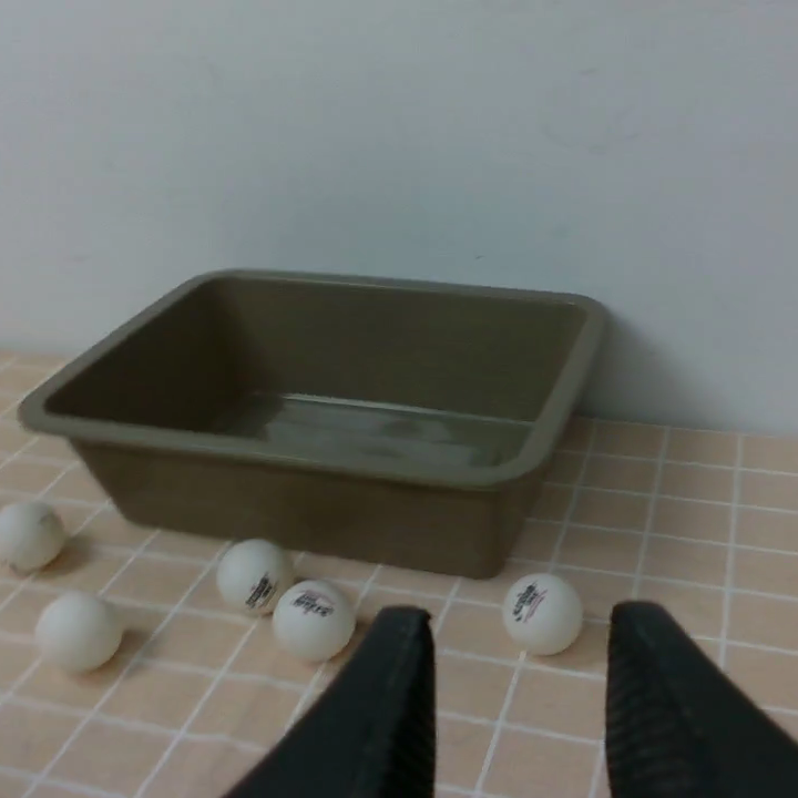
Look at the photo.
Please report the distance between the lens and the plain ball at (x=78, y=627). Give it in millimetres.
Answer: 492 mm
width check, the plain ball at (x=78, y=627) vs 90 mm: is it wider
Write 1 for yes and 0 for no.
Answer: 0
Which sits in front relative to the camera, the small white matte ball at (x=255, y=566) or the olive-grey plastic tub?
Answer: The small white matte ball
